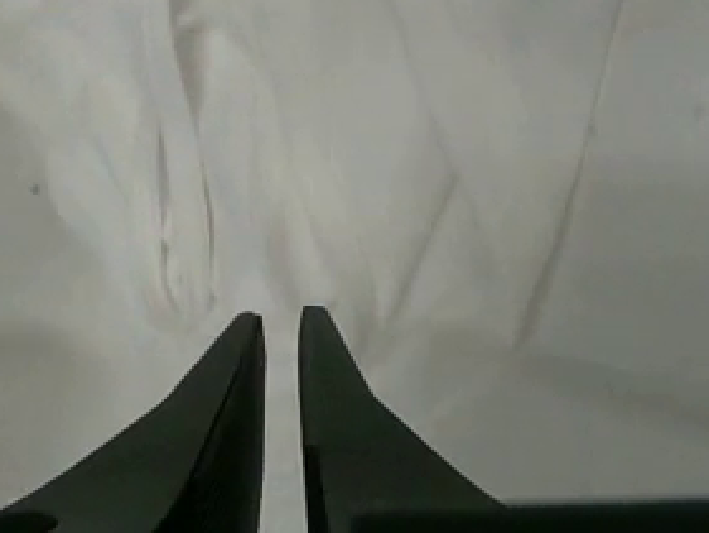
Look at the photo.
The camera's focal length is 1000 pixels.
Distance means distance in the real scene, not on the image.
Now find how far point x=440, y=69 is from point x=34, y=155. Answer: 5.1 in
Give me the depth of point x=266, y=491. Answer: 9.4 in
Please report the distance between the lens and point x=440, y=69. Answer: 7.7 in
